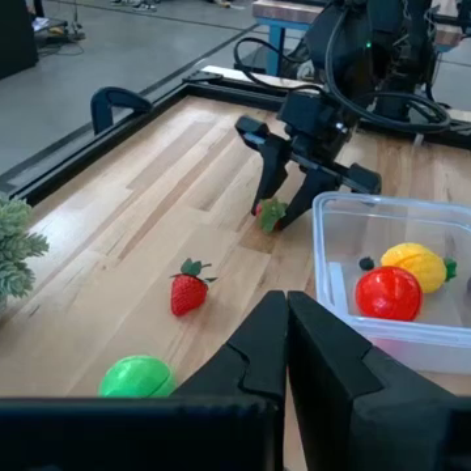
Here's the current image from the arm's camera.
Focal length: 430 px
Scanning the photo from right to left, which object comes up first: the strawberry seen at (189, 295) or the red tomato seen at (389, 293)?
the red tomato
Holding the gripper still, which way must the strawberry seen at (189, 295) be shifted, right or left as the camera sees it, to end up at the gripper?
right
